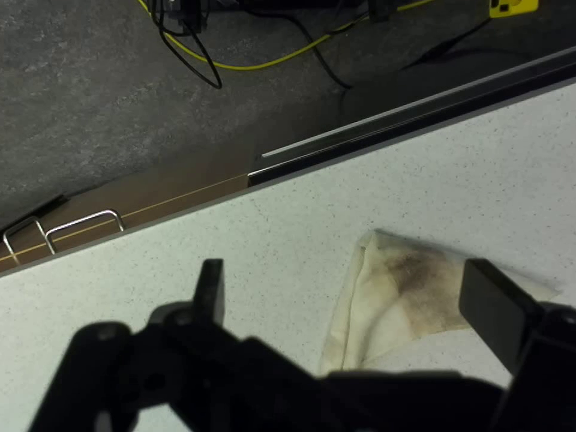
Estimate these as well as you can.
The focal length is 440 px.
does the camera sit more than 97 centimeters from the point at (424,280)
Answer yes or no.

no

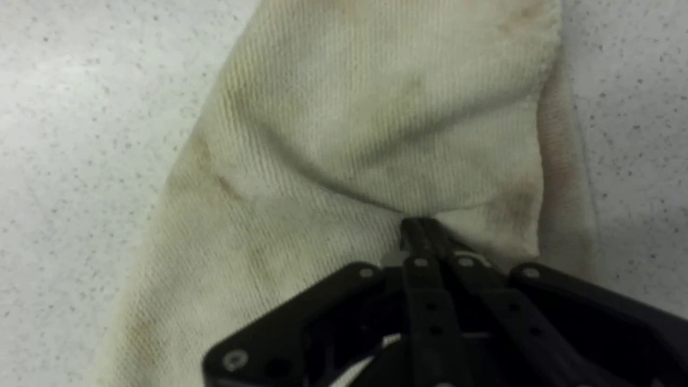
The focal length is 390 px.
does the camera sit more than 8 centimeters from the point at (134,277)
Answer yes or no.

yes

